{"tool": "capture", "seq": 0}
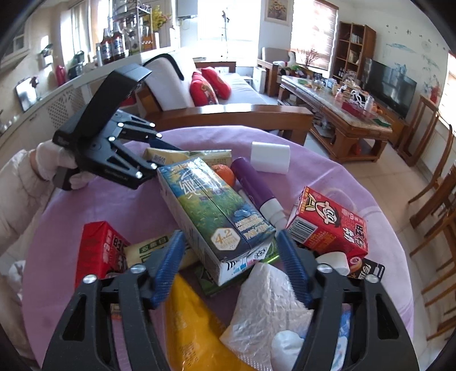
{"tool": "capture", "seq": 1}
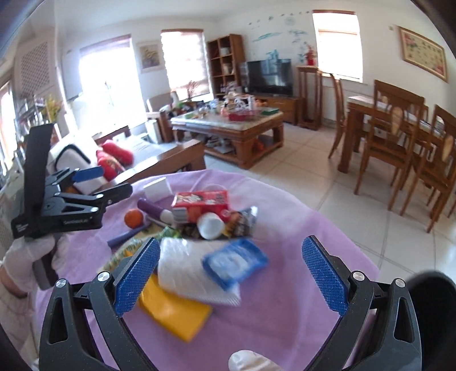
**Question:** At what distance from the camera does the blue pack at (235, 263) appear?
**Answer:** 18.2 centimetres

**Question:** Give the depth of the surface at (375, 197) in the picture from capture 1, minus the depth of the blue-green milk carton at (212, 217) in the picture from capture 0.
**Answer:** 107.5 centimetres

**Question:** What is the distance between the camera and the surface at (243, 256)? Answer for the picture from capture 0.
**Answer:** 11.3 centimetres

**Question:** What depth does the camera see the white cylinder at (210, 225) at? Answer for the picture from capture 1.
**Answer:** 23.7 centimetres

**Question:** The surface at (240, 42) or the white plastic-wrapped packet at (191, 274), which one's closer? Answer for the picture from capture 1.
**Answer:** the white plastic-wrapped packet at (191, 274)

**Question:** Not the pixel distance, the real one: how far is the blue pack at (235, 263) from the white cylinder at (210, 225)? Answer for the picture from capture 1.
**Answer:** 7.1 centimetres

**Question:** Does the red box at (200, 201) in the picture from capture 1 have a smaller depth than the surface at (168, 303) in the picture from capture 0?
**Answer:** nope

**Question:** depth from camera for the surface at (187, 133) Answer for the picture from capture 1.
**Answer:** 239.3 centimetres

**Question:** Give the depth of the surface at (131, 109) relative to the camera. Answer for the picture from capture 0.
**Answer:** 86.4 centimetres

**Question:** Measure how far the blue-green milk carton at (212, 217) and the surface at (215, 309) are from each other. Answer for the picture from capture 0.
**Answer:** 8.9 centimetres

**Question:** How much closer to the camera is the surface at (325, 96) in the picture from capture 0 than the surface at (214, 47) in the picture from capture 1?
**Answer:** 166.8 centimetres

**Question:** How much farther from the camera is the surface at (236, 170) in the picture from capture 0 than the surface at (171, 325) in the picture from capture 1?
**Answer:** 10.1 centimetres

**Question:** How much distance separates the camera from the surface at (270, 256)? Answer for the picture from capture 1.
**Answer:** 21.8 centimetres

